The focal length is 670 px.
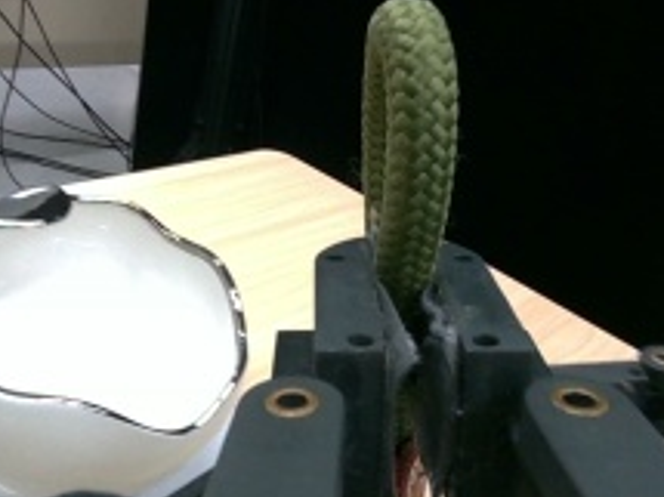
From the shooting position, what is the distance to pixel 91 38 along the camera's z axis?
1.68 m

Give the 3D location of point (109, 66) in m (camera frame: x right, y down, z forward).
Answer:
(-0.583, -0.479, 1.752)

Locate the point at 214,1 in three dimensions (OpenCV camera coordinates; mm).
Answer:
(-244, -515, 1388)

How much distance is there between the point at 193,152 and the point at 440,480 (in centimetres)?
151.4

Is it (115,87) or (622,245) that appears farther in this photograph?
(115,87)

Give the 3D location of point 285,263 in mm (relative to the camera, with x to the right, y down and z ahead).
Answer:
(-34, 11, 500)

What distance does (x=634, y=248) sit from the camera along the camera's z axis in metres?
1.04

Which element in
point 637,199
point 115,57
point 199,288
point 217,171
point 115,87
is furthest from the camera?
point 115,87

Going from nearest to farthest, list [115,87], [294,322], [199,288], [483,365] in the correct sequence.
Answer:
[483,365]
[199,288]
[294,322]
[115,87]

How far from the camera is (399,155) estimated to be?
3.31 inches

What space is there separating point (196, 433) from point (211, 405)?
0.01 meters

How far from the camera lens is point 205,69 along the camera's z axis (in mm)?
1451

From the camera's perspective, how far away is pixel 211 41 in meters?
1.42

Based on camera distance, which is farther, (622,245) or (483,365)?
(622,245)

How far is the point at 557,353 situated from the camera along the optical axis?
47.0 cm

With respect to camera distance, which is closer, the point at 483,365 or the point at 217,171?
the point at 483,365

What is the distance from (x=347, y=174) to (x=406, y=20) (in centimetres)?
129.1

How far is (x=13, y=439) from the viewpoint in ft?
0.71

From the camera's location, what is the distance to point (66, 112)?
1960 millimetres

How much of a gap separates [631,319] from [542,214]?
0.22 metres

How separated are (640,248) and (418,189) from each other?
3.494 ft

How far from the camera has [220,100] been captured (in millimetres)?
1450

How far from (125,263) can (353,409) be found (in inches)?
10.33
